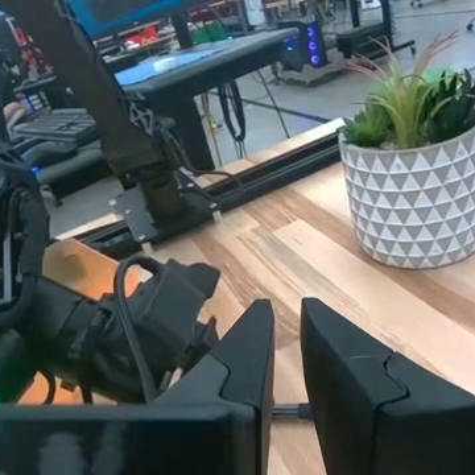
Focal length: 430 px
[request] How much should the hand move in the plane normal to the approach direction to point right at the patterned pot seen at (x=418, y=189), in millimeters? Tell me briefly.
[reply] Go 138 millimetres to the right and 33 millimetres down.
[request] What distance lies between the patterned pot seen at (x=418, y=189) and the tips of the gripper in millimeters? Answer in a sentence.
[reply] Measured from the fingertips, the patterned pot seen at (x=418, y=189) is 299 millimetres away.
